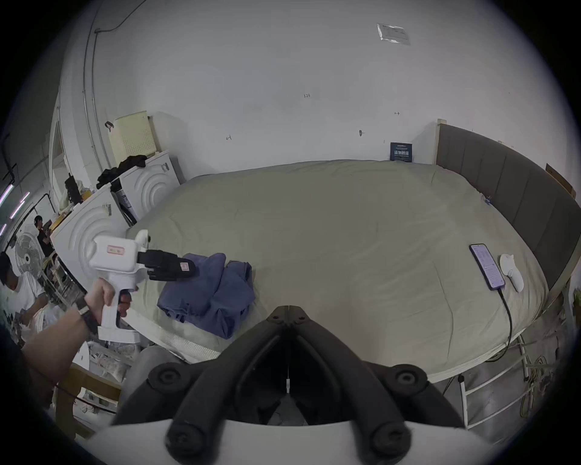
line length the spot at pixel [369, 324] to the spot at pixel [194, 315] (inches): 13.0
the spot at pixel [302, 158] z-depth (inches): 46.2
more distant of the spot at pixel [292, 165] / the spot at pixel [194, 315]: spot at pixel [292, 165]
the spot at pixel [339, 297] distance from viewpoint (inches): 12.6
